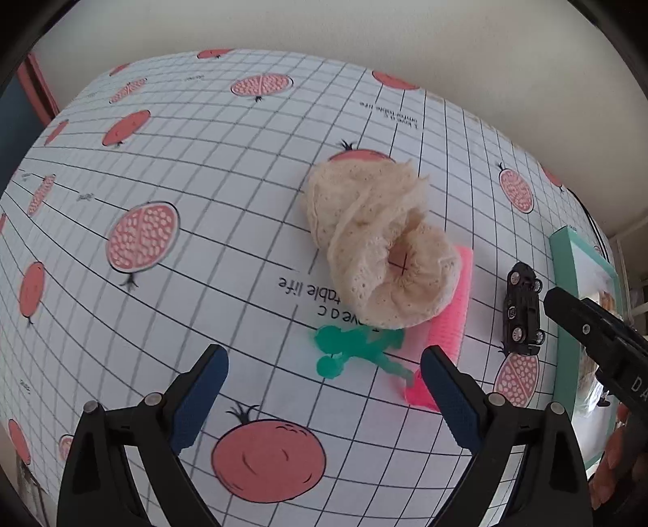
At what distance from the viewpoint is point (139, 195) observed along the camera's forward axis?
0.523 ft

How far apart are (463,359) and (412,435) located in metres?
0.06

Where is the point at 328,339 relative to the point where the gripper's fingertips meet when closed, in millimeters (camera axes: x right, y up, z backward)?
(4, -1, -14)

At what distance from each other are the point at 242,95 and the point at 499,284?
31.2 cm

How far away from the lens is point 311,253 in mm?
159

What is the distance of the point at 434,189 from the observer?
190 millimetres

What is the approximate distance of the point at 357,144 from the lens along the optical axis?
19.5 cm

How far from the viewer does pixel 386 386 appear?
139mm

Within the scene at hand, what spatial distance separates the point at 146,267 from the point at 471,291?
239mm

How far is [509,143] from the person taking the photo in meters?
0.24

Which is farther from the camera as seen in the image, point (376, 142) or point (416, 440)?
point (376, 142)

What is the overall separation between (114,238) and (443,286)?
0.23m

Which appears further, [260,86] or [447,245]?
[260,86]

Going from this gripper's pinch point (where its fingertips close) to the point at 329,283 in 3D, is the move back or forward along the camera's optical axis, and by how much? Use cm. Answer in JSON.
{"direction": "forward", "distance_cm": 2.4}

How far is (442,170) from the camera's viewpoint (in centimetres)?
19.9

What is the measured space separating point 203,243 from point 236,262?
2.9 cm

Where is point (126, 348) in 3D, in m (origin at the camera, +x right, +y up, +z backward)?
(-0.133, -0.047, -0.125)

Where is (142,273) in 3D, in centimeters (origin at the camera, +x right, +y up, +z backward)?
(-12.7, 0.4, -14.2)

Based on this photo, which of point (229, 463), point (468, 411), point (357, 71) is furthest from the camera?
point (357, 71)

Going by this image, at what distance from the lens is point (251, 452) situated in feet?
0.39

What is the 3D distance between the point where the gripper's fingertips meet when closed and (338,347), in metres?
0.02

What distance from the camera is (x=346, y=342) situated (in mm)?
145

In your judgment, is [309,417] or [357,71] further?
[357,71]

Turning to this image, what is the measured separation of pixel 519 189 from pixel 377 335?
25.6cm

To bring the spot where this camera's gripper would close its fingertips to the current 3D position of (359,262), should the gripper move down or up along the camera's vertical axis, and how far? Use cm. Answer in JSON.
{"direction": "up", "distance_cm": 4.3}

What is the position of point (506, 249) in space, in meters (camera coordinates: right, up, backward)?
(0.169, 0.028, -0.183)

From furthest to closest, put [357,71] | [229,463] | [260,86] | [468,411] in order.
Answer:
[357,71] → [260,86] → [229,463] → [468,411]
